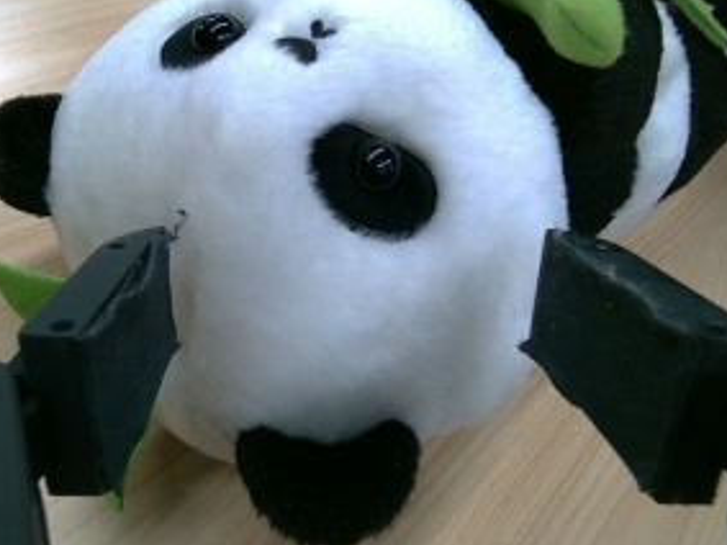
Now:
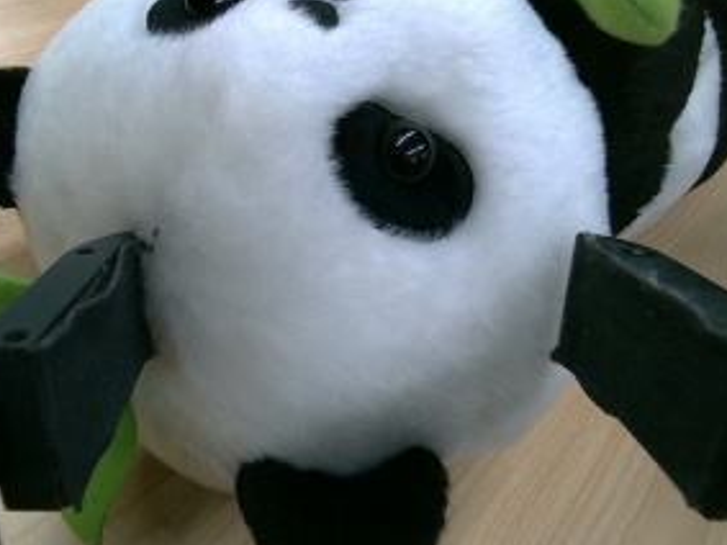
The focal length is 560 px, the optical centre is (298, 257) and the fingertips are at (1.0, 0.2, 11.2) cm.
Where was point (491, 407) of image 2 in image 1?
[456, 385]
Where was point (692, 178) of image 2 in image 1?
[664, 183]
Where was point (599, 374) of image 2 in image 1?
[564, 365]
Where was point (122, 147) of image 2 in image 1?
[138, 165]
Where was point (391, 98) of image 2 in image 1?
[363, 120]
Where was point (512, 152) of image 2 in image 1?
[469, 164]
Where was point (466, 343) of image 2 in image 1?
[429, 328]
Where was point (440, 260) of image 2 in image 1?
[405, 257]
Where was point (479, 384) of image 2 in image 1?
[443, 364]
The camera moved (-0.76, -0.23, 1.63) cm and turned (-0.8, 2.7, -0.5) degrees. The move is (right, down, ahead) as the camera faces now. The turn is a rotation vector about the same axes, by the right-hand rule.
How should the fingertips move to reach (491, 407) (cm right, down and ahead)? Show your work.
Same point in image 1: (456, 385)
Lens distortion: small
With the camera's turn undone = (456, 385) rotated by (0.8, -2.7, 0.5) degrees = (426, 377)
Parallax in x = 426 − 491 = -65 px
Pixels from centre = 426 − 298 = 128 px
Depth = (focal length × move right − pixels from centre × move ahead) / parallax = (560 × (-0.76) − 128 × 1.63) / (-65) = (-425.6 − 208.64) / (-65) = -634.24 / (-65) = 9.8 cm
Right of the camera = (x − centre x) × depth / focal length = (491 − 298) × 9.8 / 560 = 3.4 cm
Down from the camera = (y − centre y) × depth / focal length = (407 − 257) × 9.8 / 560 = 2.6 cm
Offset = (right, down, depth) − fingertips = (3.4, 2.6, 9.8) − (1.0, 0.2, 11.2) = (2.4, 2.4, -1.4) cm
Would the fingertips close on that exact spot? no
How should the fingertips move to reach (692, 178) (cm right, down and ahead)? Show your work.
Same point in image 1: (664, 183)
Lens distortion: small
With the camera's turn undone = (664, 183) rotated by (0.8, -2.7, 0.5) degrees = (629, 180)
Parallax in x = 629 − 692 = -63 px
Pixels from centre = 629 − 298 = 331 px
Depth = (focal length × move right − pixels from centre × move ahead) / parallax = (560 × (-0.76) − 331 × 1.63) / (-63) = (-425.6 − 539.53) / (-63) = -965.13 / (-63) = 15.3 cm
Right of the camera = (x − centre x) × depth / focal length = (692 − 298) × 15.3 / 560 = 10.8 cm
Down from the camera = (y − centre y) × depth / focal length = (178 − 257) × 15.3 / 560 = -2.2 cm
Offset = (right, down, depth) − fingertips = (10.8, -2.2, 15.3) − (1.0, 0.2, 11.2) = (9.8, -2.4, 4.1) cm
Would the fingertips close on that exact spot? no
